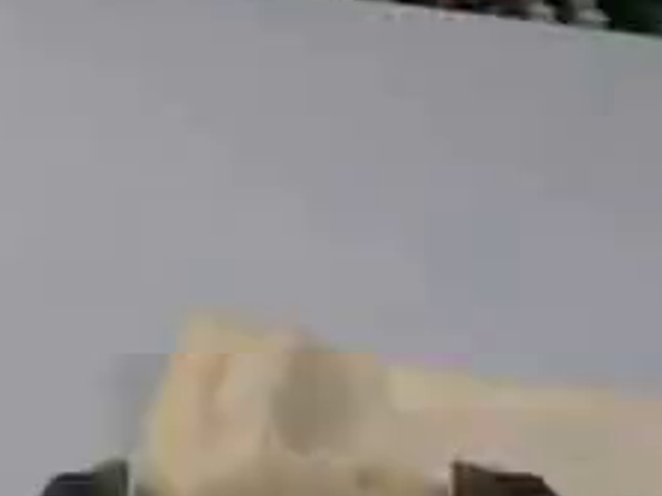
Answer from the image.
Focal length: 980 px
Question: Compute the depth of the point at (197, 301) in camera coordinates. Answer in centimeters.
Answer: roughly 30.9 cm

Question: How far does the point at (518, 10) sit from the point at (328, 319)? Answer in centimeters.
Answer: roughly 116.4 cm

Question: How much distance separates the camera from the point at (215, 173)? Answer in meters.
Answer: roughly 0.382 m

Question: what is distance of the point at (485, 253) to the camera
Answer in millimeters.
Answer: roughly 362 mm

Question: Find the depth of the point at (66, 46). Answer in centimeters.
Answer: roughly 46.5 cm

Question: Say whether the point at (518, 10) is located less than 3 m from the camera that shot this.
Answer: yes

